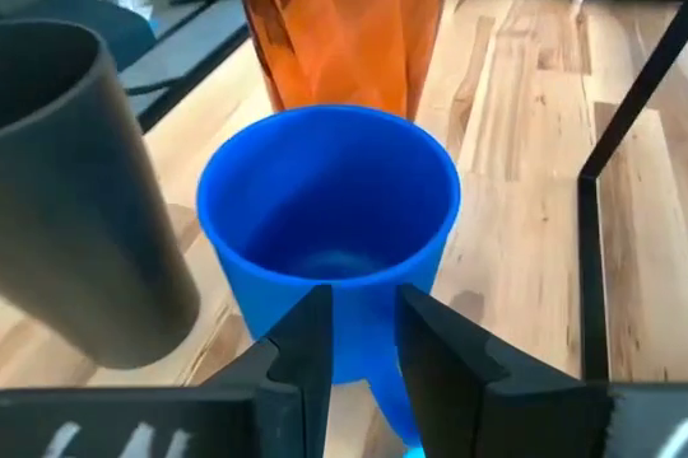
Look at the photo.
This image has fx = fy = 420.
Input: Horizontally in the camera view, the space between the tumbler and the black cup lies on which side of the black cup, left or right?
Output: Right.
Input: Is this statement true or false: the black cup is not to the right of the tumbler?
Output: True.
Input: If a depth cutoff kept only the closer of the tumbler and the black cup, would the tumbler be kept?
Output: No.
